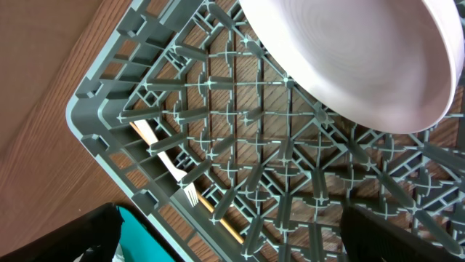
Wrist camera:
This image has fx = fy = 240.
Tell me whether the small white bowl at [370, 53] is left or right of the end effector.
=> Right.
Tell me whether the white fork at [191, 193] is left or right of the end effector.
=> Left.
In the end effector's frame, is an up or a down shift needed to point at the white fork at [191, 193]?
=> Down.
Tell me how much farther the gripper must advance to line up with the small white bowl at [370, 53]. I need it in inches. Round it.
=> Approx. 5 inches.
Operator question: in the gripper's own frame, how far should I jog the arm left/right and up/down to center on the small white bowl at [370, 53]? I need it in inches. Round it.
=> Right by 4 inches, up by 2 inches.
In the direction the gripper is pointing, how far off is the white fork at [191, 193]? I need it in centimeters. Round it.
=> Approx. 19 centimeters.
